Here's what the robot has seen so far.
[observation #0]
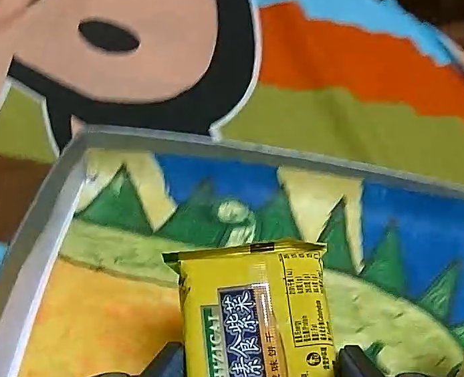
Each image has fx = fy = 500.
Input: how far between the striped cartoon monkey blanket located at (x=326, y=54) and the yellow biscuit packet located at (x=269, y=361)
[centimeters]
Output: About 29.7 centimetres, straight-line.
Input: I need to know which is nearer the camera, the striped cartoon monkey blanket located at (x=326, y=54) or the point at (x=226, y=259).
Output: The point at (x=226, y=259) is closest.
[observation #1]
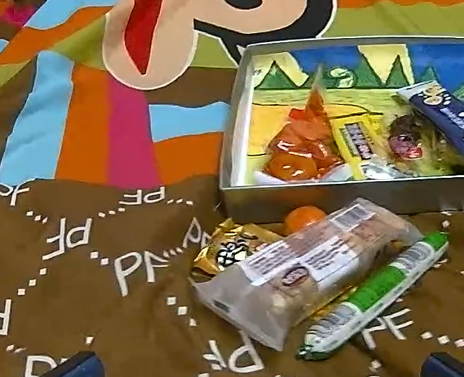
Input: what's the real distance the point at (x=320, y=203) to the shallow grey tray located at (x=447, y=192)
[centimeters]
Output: Approximately 9.0 centimetres.
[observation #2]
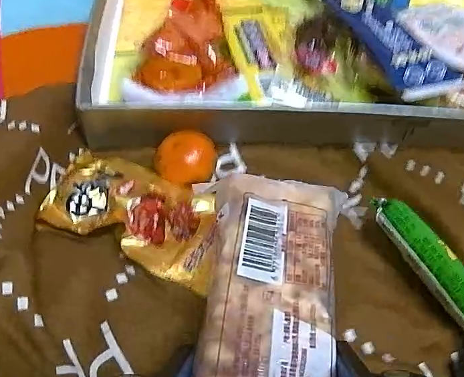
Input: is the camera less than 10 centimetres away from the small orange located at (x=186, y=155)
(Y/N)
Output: N
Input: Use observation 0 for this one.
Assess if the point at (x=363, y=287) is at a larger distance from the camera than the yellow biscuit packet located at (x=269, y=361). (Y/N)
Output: Y
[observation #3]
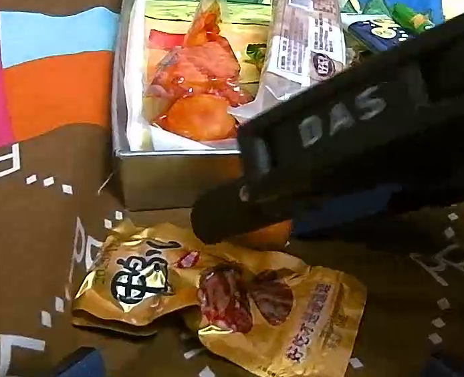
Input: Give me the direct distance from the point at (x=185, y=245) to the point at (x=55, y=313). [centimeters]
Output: Roughly 6.0 centimetres in a straight line.
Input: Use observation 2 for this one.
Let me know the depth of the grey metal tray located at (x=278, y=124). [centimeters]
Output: 26.6 centimetres, roughly.
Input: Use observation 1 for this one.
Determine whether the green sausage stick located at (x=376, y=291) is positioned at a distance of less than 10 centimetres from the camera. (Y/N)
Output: N
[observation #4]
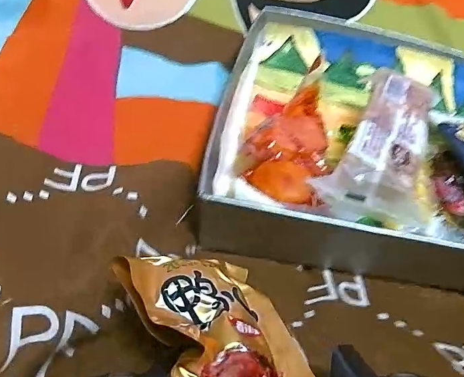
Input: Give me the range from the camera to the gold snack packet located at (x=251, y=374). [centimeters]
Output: 12.7 centimetres.
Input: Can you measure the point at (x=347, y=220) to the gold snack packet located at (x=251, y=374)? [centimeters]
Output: The distance is about 12.5 centimetres.
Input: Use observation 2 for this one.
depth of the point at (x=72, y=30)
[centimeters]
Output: Close to 31.6 centimetres.
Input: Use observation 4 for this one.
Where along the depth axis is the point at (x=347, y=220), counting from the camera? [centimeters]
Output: It's roughly 23.5 centimetres from the lens.
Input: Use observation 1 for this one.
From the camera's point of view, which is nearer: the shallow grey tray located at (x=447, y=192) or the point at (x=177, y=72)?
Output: The shallow grey tray located at (x=447, y=192), it seems.
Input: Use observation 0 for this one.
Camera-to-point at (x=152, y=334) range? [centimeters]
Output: About 21.6 centimetres from the camera.
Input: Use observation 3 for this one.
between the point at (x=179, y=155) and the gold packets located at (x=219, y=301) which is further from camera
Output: The point at (x=179, y=155) is deeper.
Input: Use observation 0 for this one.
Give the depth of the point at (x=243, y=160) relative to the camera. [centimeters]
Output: It's 30.5 centimetres away.
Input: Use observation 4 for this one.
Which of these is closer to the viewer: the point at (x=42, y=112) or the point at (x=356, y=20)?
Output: The point at (x=42, y=112) is closest.
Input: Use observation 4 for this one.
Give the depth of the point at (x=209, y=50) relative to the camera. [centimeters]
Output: I'd say 37.7 centimetres.
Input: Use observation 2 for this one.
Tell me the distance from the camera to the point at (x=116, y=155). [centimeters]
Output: It's 26.1 centimetres away.
